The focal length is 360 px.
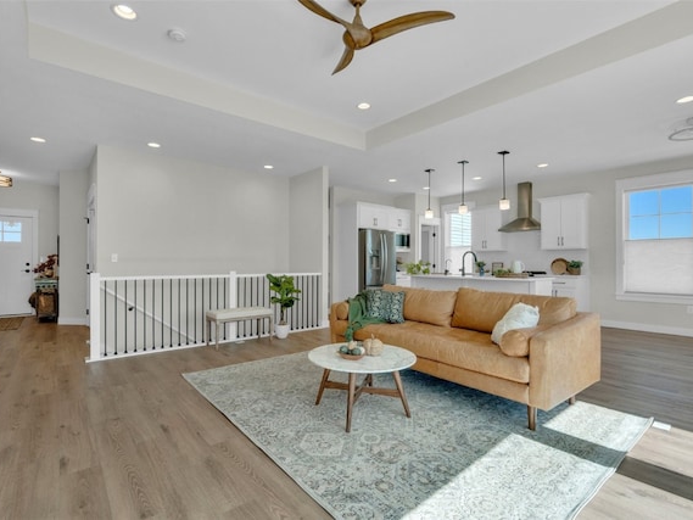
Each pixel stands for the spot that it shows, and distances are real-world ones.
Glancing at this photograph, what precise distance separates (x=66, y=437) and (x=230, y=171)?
477 centimetres

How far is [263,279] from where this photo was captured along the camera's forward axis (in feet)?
21.2

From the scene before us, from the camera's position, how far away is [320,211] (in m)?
6.08

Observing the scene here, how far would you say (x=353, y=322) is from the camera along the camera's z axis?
12.7 ft

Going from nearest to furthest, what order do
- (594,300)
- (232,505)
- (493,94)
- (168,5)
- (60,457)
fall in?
1. (232,505)
2. (60,457)
3. (168,5)
4. (493,94)
5. (594,300)

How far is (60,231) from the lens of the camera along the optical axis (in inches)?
249

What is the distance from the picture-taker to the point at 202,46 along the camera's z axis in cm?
306

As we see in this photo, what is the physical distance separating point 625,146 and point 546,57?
2.83 metres

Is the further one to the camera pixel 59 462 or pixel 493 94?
pixel 493 94

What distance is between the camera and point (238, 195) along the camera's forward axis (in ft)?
20.7

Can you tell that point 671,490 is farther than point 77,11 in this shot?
No

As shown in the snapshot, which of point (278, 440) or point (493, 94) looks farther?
point (493, 94)

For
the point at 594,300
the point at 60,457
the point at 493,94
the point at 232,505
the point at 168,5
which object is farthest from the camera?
the point at 594,300

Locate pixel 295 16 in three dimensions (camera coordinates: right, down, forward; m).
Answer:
(-0.39, -1.83, 2.69)

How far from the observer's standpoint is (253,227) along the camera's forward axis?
6.51 metres

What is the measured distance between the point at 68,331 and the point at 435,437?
19.8 feet

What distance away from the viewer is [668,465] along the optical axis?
2.14 meters

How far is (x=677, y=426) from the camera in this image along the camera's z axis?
263 cm

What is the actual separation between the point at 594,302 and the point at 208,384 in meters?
6.70

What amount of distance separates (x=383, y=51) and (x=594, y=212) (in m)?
5.50

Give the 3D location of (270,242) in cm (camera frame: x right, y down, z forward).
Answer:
(-144, -32, 672)

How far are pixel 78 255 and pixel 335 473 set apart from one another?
6764 mm

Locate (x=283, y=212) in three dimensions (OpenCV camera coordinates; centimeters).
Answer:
(-123, -91, 685)
